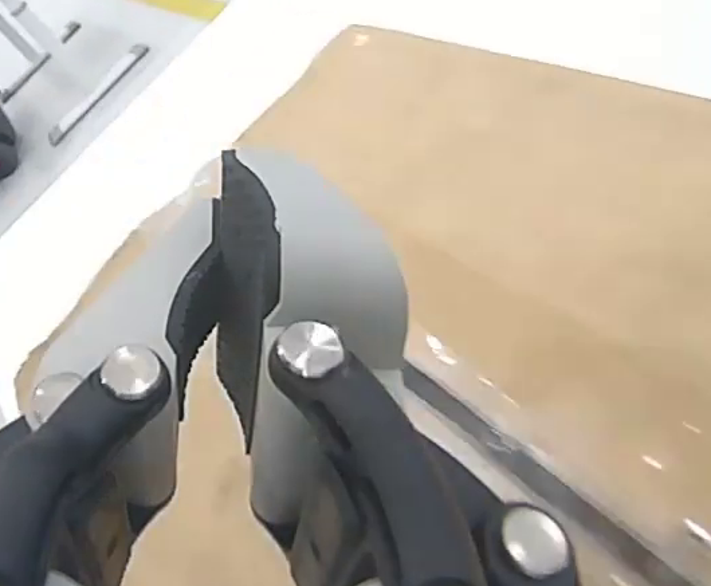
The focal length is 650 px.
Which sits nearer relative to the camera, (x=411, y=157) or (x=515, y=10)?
(x=411, y=157)

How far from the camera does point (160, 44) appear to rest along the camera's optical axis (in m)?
2.112

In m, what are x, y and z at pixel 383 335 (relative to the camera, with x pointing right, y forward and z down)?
(0.003, 0.101, 0.007)

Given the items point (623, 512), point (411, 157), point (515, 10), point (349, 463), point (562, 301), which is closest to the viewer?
point (349, 463)

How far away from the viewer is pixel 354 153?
0.850 ft

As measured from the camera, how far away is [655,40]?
16.92 inches

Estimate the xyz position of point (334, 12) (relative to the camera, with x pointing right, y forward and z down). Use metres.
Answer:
(-0.023, 0.614, -0.272)

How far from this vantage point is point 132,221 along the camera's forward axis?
0.588m

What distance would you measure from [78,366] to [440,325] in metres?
0.134

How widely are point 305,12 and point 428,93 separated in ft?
1.448

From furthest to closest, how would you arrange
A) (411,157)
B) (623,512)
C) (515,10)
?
(515,10)
(411,157)
(623,512)

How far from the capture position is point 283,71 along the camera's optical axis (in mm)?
601

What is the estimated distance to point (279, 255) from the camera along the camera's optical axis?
9.6cm

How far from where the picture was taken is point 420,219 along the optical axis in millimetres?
227

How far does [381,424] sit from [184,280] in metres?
0.041

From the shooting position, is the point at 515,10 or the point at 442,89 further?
the point at 515,10

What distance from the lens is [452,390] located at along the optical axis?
0.631 ft

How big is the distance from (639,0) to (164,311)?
463 millimetres

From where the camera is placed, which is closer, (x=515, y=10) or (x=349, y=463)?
(x=349, y=463)

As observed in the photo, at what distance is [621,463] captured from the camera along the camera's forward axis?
168 mm

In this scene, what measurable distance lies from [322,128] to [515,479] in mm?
162

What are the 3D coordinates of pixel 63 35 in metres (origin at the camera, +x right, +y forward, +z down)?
(-1.308, 2.576, -1.127)
